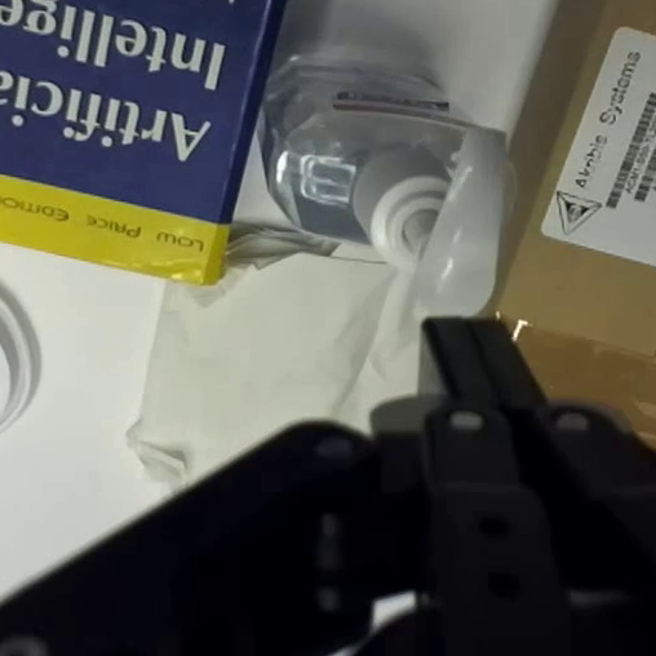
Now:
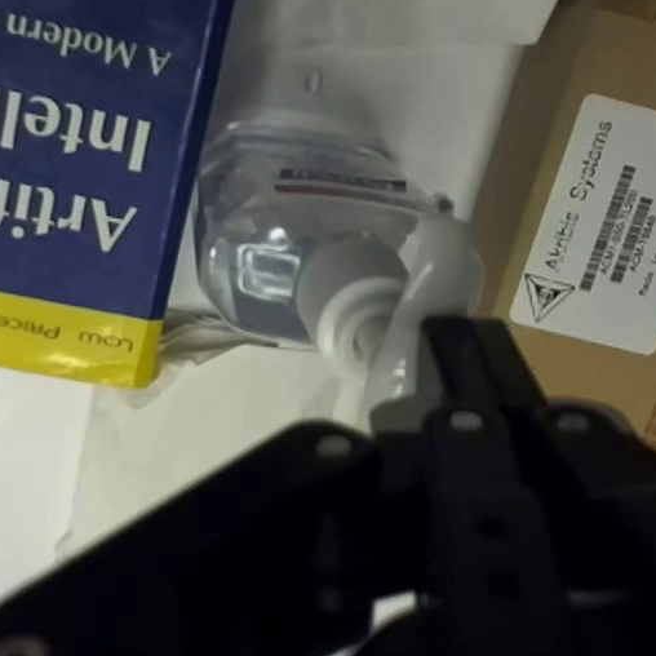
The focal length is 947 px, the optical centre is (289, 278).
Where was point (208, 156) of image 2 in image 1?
[273, 85]
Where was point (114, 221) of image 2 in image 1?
[190, 134]
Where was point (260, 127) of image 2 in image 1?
[319, 59]
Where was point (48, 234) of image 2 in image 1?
[133, 144]
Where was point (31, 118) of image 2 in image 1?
[121, 39]
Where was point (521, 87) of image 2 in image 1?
[559, 21]
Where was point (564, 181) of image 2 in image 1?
[595, 107]
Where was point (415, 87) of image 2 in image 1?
[462, 21]
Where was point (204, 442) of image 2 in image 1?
[262, 341]
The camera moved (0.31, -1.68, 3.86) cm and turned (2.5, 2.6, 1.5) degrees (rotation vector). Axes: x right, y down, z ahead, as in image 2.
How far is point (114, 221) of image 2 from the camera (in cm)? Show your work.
Same point in image 1: (190, 134)
Lens distortion: small
Without the rotation = (190, 134) rotated by (-2.5, -2.6, -1.5) degrees = (144, 179)
Parallax in y = 179 - 221 = -42 px
Pixels from centre = 179 - 278 = -99 px
Depth = (focal length * move down - pixels from centre * move ahead) / parallax = (947 * (-1.68) - (-99) * 3.86) / (-42) = (-1590.96 - (-382.14)) / (-42) = -1208.82 / (-42) = 28.8 cm
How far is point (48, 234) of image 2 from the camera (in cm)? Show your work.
Same point in image 1: (133, 144)
Lens distortion: small
Without the rotation = (133, 144) rotated by (-2.5, -2.6, -1.5) degrees = (86, 190)
Parallax in y = 190 - 234 = -44 px
Pixels from centre = 190 - 278 = -88 px
Depth = (focal length * move down - pixels from centre * move ahead) / parallax = (947 * (-1.68) - (-88) * 3.86) / (-44) = (-1590.96 - (-339.68)) / (-44) = -1251.28 / (-44) = 28.4 cm
